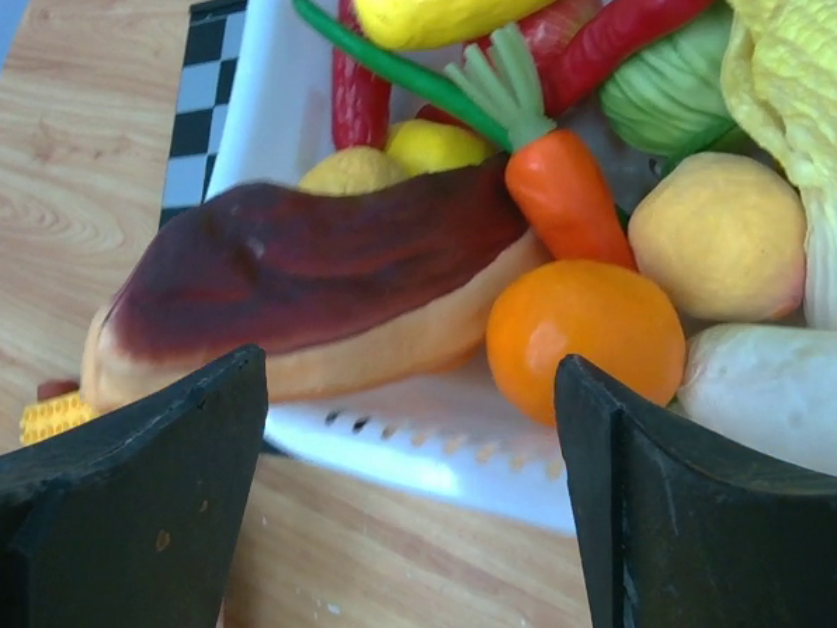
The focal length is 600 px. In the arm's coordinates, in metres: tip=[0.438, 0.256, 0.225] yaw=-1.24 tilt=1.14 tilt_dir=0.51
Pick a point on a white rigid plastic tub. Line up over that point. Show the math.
White rigid plastic tub: pixel (424, 434)
Spot straight below the gripper: (511, 387)
Offset right in the image ≈ -0.021 m
Offset up in the image ≈ -0.018 m
Image right, in the arm's axes = (cos(yaw), sin(yaw)) = (cos(-1.24), sin(-1.24)) = (0.325, -0.946)
Image up, in the arm's axes = (-sin(yaw), cos(yaw)) = (0.946, 0.325)
Move = offset right · image right + offset up · image up = -0.021 · (0.325, -0.946) + (-0.018) · (0.946, 0.325) = (-0.024, 0.014) m
Goal = tip + move = (0.438, 0.256) + (-0.024, 0.014) = (0.414, 0.270) m
Distance to move = √((-0.024)² + 0.014²) = 0.028 m
Lined up already (within 0.02 m)? 0.028 ≥ 0.02, so no
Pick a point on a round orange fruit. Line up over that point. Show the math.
Round orange fruit: pixel (582, 308)
Spot straight below the gripper: (511, 387)
Offset right in the image ≈ 0.030 m
Offset up in the image ≈ 0.029 m
Image right, in the arm's axes = (cos(yaw), sin(yaw)) = (cos(-1.24), sin(-1.24)) = (0.325, -0.946)
Image up, in the arm's axes = (-sin(yaw), cos(yaw)) = (0.946, 0.325)
Move = offset right · image right + offset up · image up = 0.030 · (0.325, -0.946) + 0.029 · (0.946, 0.325) = (0.037, -0.019) m
Goal = tip + move = (0.438, 0.256) + (0.037, -0.019) = (0.475, 0.237) m
Distance to move = √(0.037² + (-0.019)²) = 0.042 m
Lined up already (within 0.02 m)? 0.042 ≥ 0.02, so no
